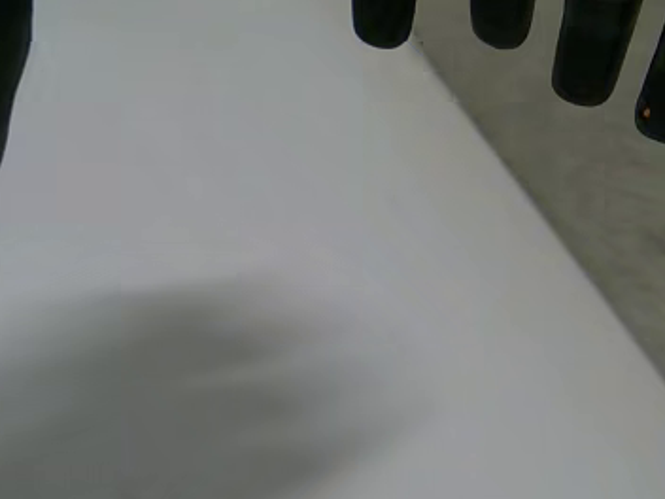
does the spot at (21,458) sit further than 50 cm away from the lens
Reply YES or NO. NO
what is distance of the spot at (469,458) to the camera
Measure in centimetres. It's about 32 cm away.
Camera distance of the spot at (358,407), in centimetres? Looks like 29 cm.
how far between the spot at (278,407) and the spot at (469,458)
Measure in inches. 4 in or so.
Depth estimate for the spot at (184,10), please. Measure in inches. It's 16 in away.
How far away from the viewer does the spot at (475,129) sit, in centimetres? The camera is 68 cm from the spot at (475,129).
